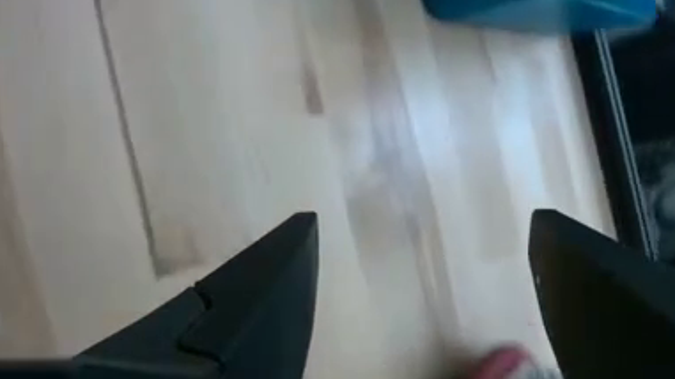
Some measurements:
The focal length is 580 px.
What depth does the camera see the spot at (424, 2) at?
About 317mm from the camera.
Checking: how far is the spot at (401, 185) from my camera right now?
It's roughly 292mm from the lens.
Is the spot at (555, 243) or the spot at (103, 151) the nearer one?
The nearer one is the spot at (555, 243).
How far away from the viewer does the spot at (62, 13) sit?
It's about 190mm away.
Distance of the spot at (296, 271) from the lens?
It's about 86mm away.
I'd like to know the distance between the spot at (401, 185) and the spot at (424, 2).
Close to 107mm.
